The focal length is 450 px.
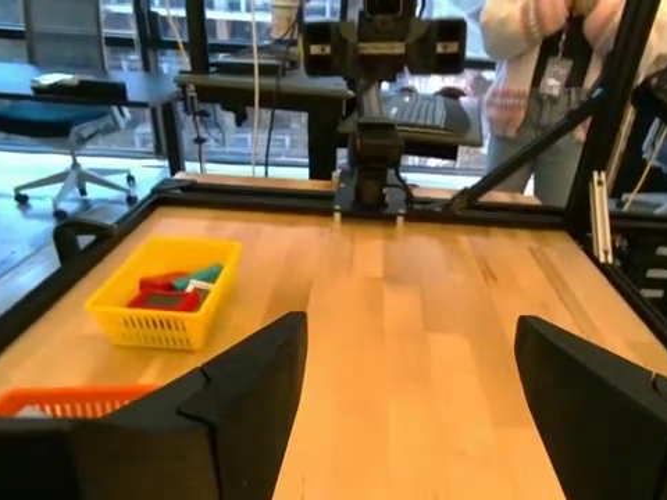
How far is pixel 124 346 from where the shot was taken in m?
0.477

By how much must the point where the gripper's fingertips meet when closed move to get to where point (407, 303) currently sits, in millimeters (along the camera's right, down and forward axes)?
(75, 47, 450)

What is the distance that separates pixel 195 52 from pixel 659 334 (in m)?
1.161

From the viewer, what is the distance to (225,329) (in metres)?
0.507

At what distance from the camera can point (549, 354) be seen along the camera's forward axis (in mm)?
85

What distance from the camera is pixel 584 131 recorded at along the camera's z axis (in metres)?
0.754

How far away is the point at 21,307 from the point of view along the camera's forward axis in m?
0.501

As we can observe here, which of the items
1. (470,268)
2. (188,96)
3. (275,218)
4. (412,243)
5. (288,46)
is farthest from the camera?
(288,46)

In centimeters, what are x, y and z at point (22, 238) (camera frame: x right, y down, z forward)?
(-165.1, -6.2, 251.6)

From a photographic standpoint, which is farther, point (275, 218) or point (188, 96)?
point (188, 96)

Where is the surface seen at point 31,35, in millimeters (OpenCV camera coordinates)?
(-1863, -1329, 2926)

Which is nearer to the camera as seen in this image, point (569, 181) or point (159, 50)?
point (569, 181)

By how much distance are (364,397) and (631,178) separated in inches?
137.20

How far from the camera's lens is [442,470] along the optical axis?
0.352 m

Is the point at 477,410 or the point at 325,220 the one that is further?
the point at 325,220

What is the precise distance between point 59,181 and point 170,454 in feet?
11.267

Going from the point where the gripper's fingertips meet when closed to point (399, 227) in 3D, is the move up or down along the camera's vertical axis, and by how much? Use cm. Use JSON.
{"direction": "up", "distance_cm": 5.9}

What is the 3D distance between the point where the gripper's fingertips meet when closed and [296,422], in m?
0.319

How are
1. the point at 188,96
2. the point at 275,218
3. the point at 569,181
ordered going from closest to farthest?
1. the point at 275,218
2. the point at 569,181
3. the point at 188,96

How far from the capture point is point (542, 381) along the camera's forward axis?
0.088 metres

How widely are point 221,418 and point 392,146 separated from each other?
0.683 m

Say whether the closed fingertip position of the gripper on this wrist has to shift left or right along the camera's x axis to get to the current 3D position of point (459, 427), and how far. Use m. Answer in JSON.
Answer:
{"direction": "right", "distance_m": 0.094}

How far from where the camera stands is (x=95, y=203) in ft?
9.368

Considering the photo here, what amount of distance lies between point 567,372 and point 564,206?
88.2 cm

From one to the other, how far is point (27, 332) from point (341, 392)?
34.0cm

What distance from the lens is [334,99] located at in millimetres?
1096

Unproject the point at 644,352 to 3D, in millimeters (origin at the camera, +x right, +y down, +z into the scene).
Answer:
(356, 117, 485)
